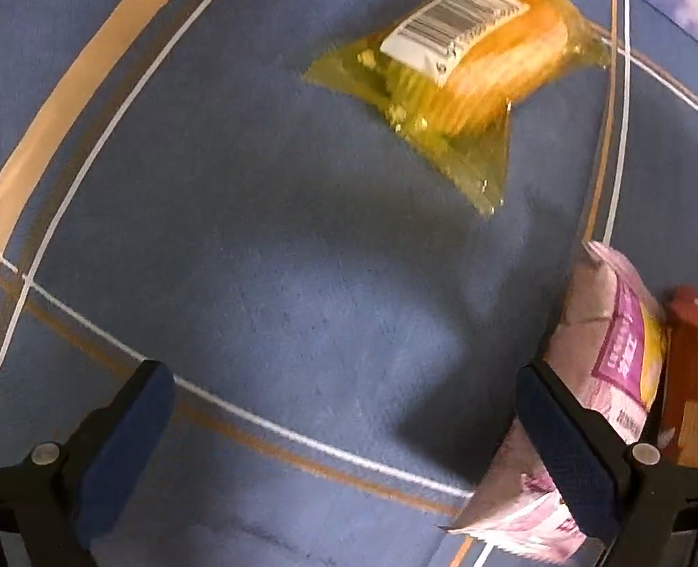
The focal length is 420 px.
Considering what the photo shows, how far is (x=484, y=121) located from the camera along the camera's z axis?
0.415 ft

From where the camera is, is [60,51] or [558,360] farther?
[60,51]

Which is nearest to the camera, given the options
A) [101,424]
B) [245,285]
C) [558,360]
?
[101,424]

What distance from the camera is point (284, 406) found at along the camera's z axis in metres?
0.133

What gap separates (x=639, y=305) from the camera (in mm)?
111

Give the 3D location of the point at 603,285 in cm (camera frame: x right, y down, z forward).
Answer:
(7.9, 0.2, 11.3)

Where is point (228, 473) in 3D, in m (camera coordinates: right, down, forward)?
(-0.040, 0.065, 0.128)

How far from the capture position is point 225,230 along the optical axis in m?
0.139

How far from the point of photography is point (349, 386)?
0.444 feet

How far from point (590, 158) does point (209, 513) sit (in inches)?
8.00

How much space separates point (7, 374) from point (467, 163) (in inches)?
7.50

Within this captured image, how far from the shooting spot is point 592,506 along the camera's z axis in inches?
2.69

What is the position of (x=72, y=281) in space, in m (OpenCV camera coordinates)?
(-0.103, 0.001, 0.133)

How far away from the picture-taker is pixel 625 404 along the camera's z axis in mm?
106

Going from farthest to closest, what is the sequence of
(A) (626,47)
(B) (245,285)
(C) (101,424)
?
(A) (626,47) > (B) (245,285) > (C) (101,424)

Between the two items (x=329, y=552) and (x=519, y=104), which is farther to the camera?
(x=519, y=104)

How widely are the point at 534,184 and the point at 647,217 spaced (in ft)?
0.203

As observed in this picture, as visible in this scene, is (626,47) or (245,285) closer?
(245,285)

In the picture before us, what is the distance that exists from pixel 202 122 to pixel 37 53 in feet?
0.370

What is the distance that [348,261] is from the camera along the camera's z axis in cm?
14.1

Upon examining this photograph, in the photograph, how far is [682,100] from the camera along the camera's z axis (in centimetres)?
16.5

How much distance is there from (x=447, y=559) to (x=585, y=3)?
0.276m

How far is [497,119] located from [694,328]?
107mm
